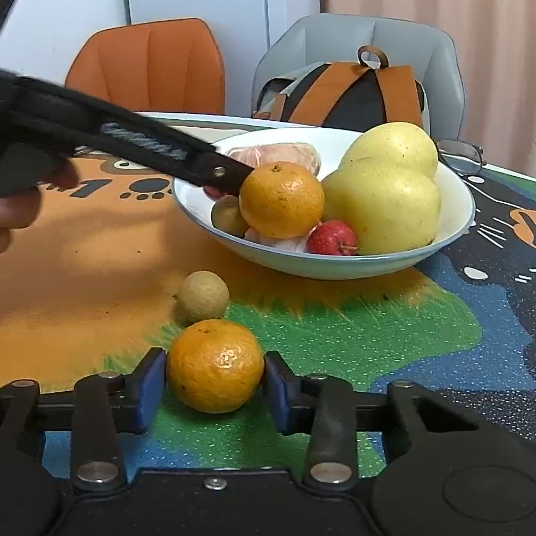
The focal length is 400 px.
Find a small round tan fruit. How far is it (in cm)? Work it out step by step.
Position in the image: (203, 296)
Edge pixels: (176, 300), (228, 291)
Apparent size = √((228 - 176)² + (300 - 291)²) = 53 px
True size ≈ 2.6 cm
Depth = focal length · true size / apparent size = 400 · 2.6 / 53 = 19.6 cm
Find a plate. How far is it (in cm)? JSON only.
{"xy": [454, 225], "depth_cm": 19.9}
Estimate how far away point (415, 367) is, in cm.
16.6
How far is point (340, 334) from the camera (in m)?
0.189
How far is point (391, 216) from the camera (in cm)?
18.8
